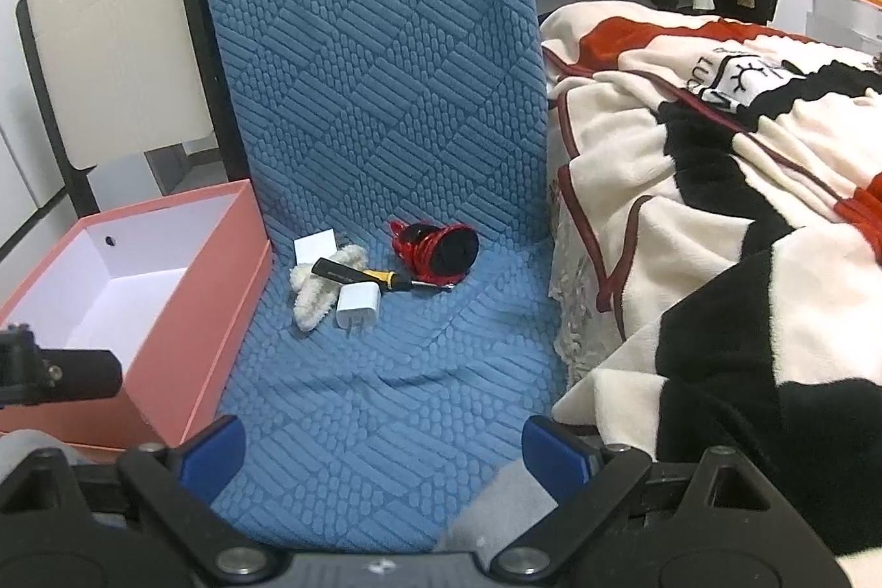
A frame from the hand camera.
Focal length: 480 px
**Question:** Horizontally in the photo, is the path from the box seen at <161, 281> to the white charger block seen at <360, 299> to the right or to the left?
**Answer:** right

**Question:** Measured from the camera's view, what's the offset of the box seen at <161, 281> from the blue quilted cover seen at <378, 38> in left/right, up/down and forward/back? No need to be exact.
**Answer:** left by 32 cm, then down by 26 cm, then forward by 20 cm

**Question:** In terms of width, is the white charger block seen at <360, 299> smaller than 6.5 cm?
**Answer:** yes

**Question:** In the image, going from the blue quilted cover seen at <378, 38> to the white charger block seen at <360, 299>, is the direction up or down?
**Answer:** down

